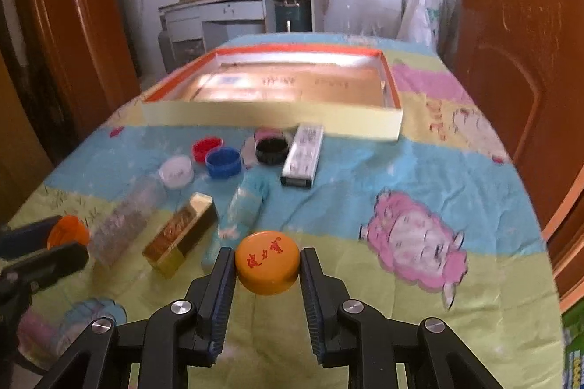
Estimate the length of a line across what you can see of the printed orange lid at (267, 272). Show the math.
Physical span ≈ 3.0 cm
Edges: (267, 230), (267, 296)
Span in pixels = 296 - 230 = 66 px
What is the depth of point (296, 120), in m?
0.26
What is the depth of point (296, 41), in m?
0.57
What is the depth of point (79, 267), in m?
0.12
